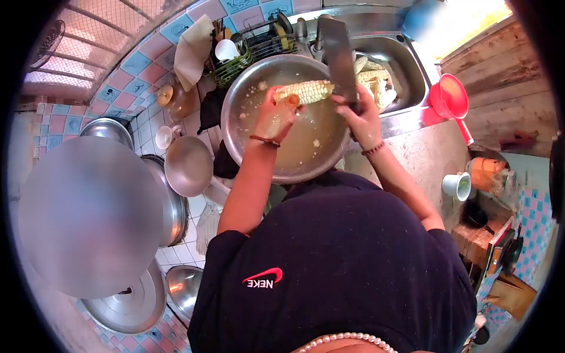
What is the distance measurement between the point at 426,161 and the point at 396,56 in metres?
1.02

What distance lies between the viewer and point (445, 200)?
4.115 feet

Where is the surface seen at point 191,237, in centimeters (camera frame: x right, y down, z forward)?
(-41.0, 25.7, 67.5)

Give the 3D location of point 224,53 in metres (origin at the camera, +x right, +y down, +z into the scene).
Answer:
(-0.180, -0.357, 0.408)

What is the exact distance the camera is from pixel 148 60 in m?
0.38

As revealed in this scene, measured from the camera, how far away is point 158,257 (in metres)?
0.70

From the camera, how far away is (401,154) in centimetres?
127.3

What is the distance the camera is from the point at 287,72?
50.2 cm

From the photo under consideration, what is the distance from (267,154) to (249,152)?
3.7 cm

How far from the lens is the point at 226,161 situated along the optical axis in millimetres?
664

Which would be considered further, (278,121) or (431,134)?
(431,134)

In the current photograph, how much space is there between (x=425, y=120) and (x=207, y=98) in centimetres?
85.6

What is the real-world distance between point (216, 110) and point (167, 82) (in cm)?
25.7

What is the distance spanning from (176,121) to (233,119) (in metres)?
0.25

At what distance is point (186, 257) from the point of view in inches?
27.28

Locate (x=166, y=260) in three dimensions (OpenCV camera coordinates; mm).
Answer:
(-611, 422, 700)

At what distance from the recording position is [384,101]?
0.57 meters

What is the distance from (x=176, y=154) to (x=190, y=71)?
309 mm

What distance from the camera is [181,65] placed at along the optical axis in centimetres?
37.8
